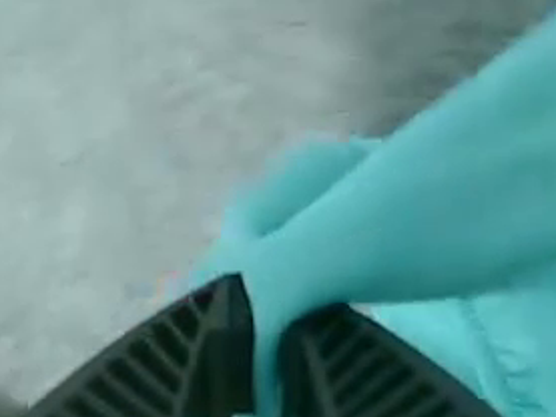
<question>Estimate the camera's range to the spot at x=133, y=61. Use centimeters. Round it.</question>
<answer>36 cm, roughly.</answer>
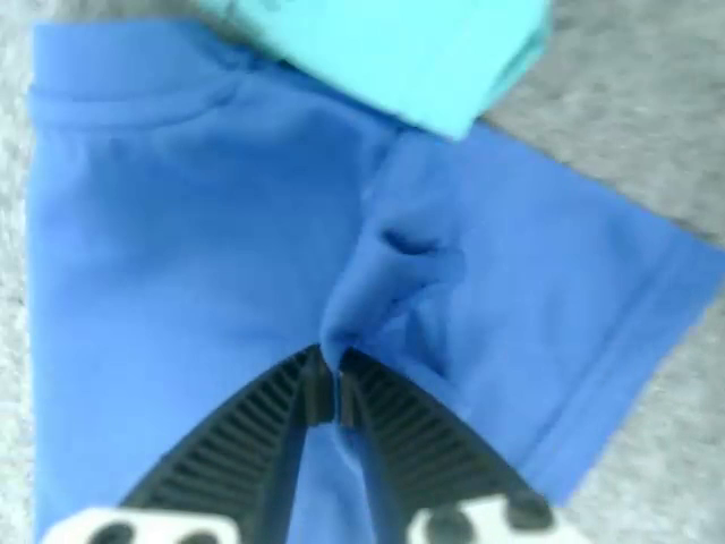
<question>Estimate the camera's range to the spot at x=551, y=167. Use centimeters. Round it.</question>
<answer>15 cm, roughly.</answer>
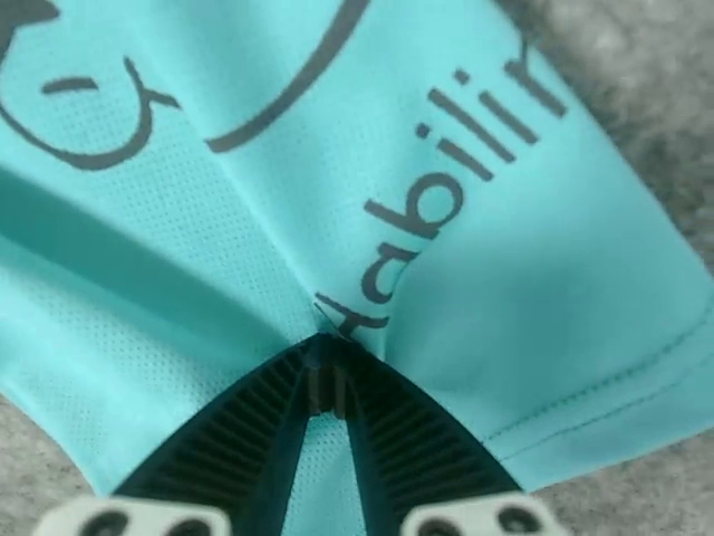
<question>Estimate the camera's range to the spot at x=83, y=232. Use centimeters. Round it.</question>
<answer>11 cm, roughly.</answer>
